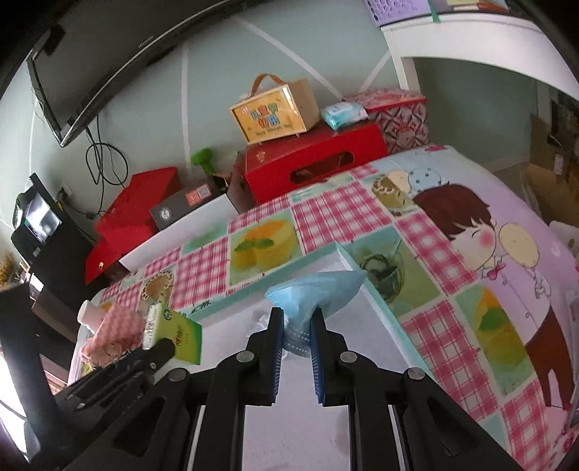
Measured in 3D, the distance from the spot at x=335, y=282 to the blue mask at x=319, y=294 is 12 mm.
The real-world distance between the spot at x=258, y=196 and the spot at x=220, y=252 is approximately 172 mm.
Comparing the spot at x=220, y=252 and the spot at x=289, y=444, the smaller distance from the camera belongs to the spot at x=289, y=444.
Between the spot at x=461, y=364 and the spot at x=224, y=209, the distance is 471 mm.
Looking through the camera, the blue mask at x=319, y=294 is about 119 mm away.
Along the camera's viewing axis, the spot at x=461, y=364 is 129 mm out.
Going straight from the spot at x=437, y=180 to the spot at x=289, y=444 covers 372 mm.
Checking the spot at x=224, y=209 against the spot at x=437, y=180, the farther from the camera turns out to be the spot at x=224, y=209.
